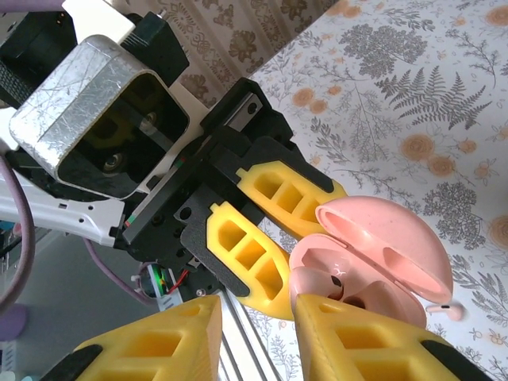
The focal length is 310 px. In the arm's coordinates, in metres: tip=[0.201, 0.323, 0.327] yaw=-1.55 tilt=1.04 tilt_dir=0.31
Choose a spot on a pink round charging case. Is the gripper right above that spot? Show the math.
Pink round charging case: pixel (385, 254)
Where the gripper would land: (288, 318)
Error right in the picture ≈ 0.037 m
Error up in the picture ≈ 0.015 m
Picture right, in the arm's axes = (cos(yaw), sin(yaw)) = (cos(-1.55), sin(-1.55)) = (0.021, -1.000)
Picture up, in the arm's axes = (-sin(yaw), cos(yaw)) = (1.000, 0.021)
Move = error right × picture right + error up × picture up = 0.037 × (0.021, -1.000) + 0.015 × (1.000, 0.021) = (0.016, -0.037) m
New position = tip + move = (0.201, 0.323) + (0.016, -0.037) = (0.217, 0.286) m
Distance to move = √(0.016² + (-0.037)²) = 0.040 m
Lined up (within 0.02 m)? 0.040 ≥ 0.02, so no
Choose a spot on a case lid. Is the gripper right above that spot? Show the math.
Case lid: pixel (385, 233)
Where the gripper would land: (288, 318)
Error right in the picture ≈ 0.039 m
Error up in the picture ≈ 0.018 m
Picture right, in the arm's axes = (cos(yaw), sin(yaw)) = (cos(-1.55), sin(-1.55)) = (0.021, -1.000)
Picture up, in the arm's axes = (-sin(yaw), cos(yaw)) = (1.000, 0.021)
Move = error right × picture right + error up × picture up = 0.039 × (0.021, -1.000) + 0.018 × (1.000, 0.021) = (0.019, -0.039) m
New position = tip + move = (0.201, 0.323) + (0.019, -0.039) = (0.220, 0.284) m
Distance to move = √(0.019² + (-0.039)²) = 0.043 m
Lined up (within 0.02 m)? 0.043 ≥ 0.02, so no
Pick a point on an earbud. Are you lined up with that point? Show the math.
Earbud: pixel (456, 311)
Where the gripper would land: (288, 318)
Error right in the picture ≈ 0.080 m
Error up in the picture ≈ 0.034 m
Picture right, in the arm's axes = (cos(yaw), sin(yaw)) = (cos(-1.55), sin(-1.55)) = (0.021, -1.000)
Picture up, in the arm's axes = (-sin(yaw), cos(yaw)) = (1.000, 0.021)
Move = error right × picture right + error up × picture up = 0.080 × (0.021, -1.000) + 0.034 × (1.000, 0.021) = (0.036, -0.079) m
New position = tip + move = (0.201, 0.323) + (0.036, -0.079) = (0.237, 0.244) m
Distance to move = √(0.036² + (-0.079)²) = 0.087 m
Lined up (within 0.02 m)? 0.087 ≥ 0.02, so no
